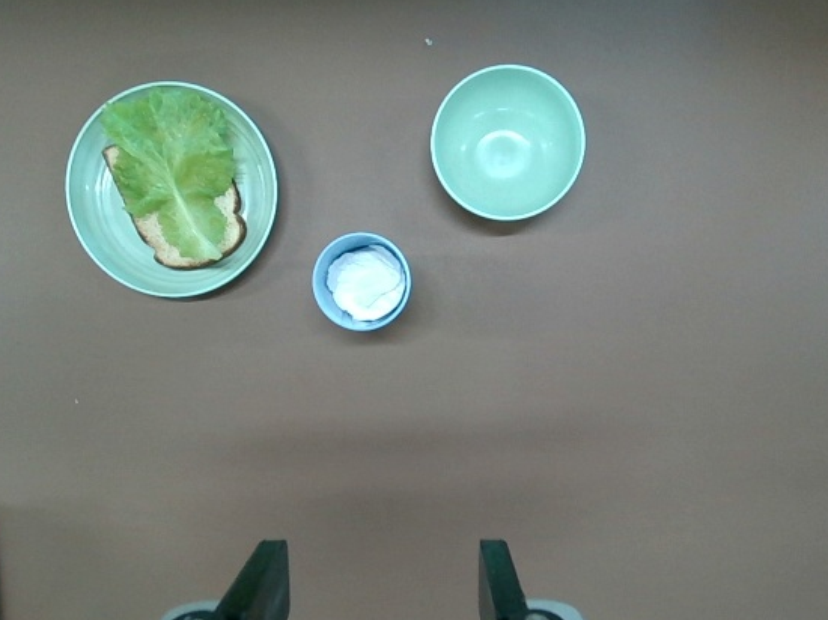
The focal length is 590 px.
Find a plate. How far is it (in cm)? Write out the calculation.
Position in the image: (104, 229)
Edges: (94, 112), (248, 266)
Size in the image = √((248 - 94)² + (266 - 112)²) = 218 px
Physical size ≈ 19.5 cm
Distance from the camera = focal length · physical size / size in the image = 590 · 19.5 / 218 = 52.8 cm
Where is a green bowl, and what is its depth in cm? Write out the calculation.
Position in the image: (509, 128)
Edges: (508, 65), (508, 220)
Size in the image = 220 - 65 = 155 px
Physical size ≈ 13.3 cm
Distance from the camera = focal length · physical size / size in the image = 590 · 13.3 / 155 = 50.6 cm
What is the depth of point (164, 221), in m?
0.534
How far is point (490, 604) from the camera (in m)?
0.131
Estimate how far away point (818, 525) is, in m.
0.585
